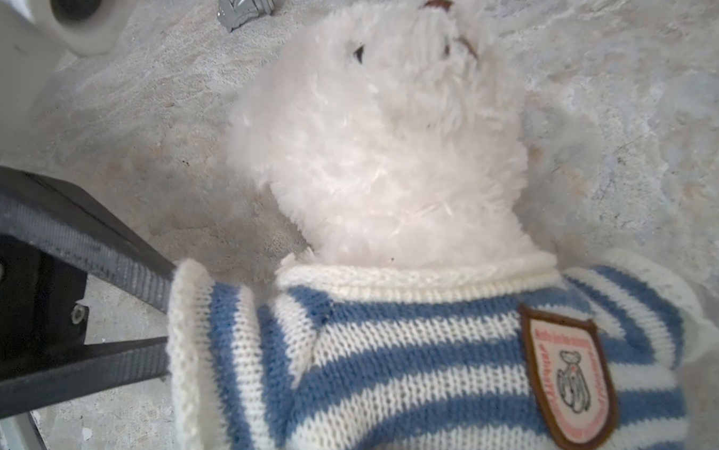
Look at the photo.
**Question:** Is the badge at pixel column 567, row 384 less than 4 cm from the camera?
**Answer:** No.

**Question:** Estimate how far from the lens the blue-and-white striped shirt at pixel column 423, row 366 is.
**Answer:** 9.0 cm.

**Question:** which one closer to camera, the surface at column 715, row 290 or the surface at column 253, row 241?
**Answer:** The surface at column 715, row 290.

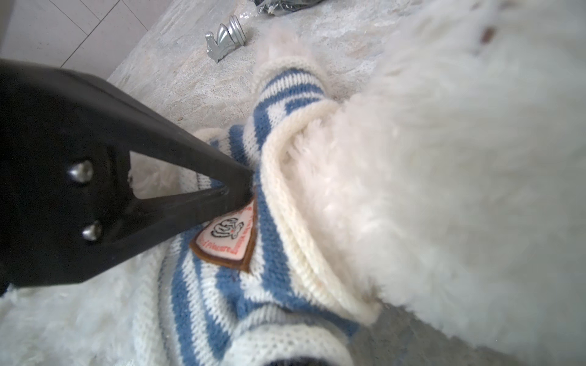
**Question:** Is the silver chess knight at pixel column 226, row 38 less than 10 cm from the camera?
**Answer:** No.

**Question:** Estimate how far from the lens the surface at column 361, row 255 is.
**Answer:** 6.2 cm.

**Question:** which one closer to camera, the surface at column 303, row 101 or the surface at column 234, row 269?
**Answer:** The surface at column 234, row 269.

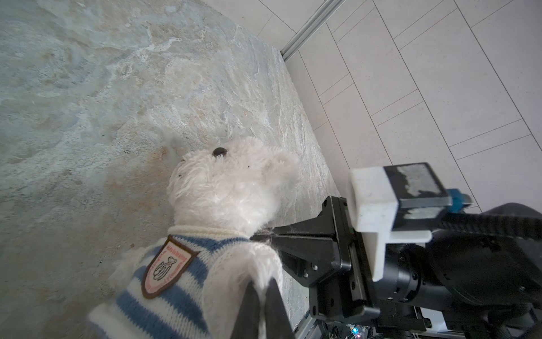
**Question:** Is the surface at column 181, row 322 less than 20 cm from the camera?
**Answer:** Yes.

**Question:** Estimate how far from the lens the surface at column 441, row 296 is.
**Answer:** 17.0 cm.

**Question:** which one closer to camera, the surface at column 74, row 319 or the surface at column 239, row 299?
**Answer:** The surface at column 239, row 299.

